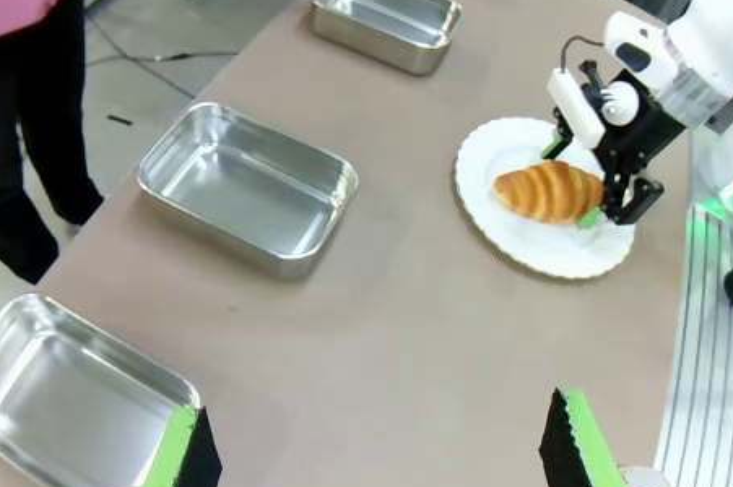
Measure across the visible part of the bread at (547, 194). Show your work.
Physical span ~ 6.8 cm
Endpoints: (547, 161), (547, 223)
Apparent span = 223 - 161 = 62 px
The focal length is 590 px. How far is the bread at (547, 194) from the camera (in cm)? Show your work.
Distance from the camera = focal length * physical span / apparent span = 590 * 6.8 / 62 = 64.7 cm
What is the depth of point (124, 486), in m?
0.42
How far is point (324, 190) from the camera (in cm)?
58.5
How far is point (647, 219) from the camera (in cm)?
65.8
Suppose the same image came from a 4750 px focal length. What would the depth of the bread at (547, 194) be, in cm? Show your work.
Distance from the camera = focal length * physical span / apparent span = 4750 * 6.8 / 62 = 521.0 cm
